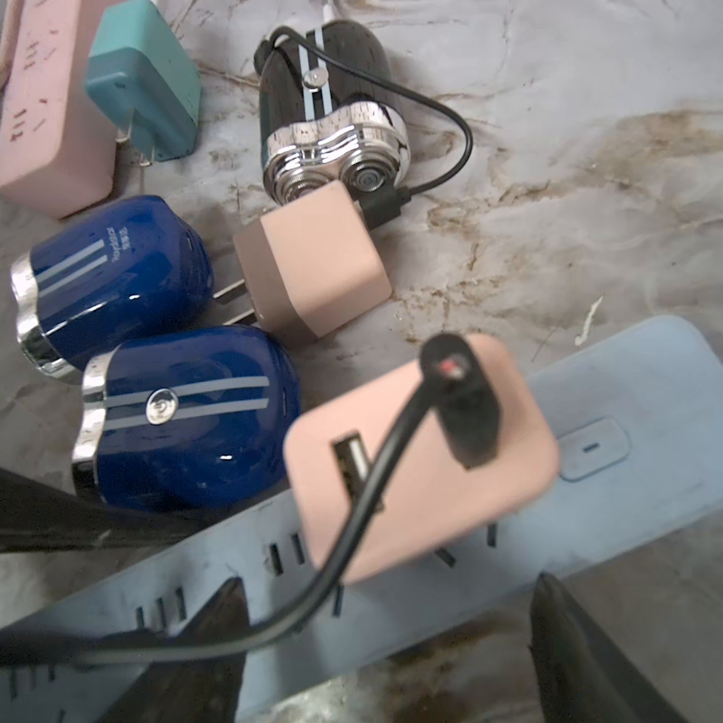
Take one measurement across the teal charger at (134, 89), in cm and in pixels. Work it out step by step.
True span ≈ 4.8 cm
Edge pixels: (102, 111), (187, 54)
Span in pixels = √((187 − 102)² + (111 − 54)²) = 102 px
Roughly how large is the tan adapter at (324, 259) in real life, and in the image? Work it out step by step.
True span ≈ 4.3 cm
Edge pixels: (249, 297), (370, 237)
Span in pixels = √((370 − 249)² + (297 − 237)²) = 135 px
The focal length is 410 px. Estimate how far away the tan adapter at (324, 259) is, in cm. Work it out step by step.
Distance from the camera = focal length × true span ÷ span in pixels = 410 × 4.3 ÷ 135 = 13.1 cm
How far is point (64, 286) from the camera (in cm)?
14.6
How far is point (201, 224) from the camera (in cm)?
18.5
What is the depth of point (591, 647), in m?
0.07
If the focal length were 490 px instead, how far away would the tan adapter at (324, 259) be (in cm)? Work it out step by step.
Distance from the camera = focal length × true span ÷ span in pixels = 490 × 4.3 ÷ 135 = 15.6 cm
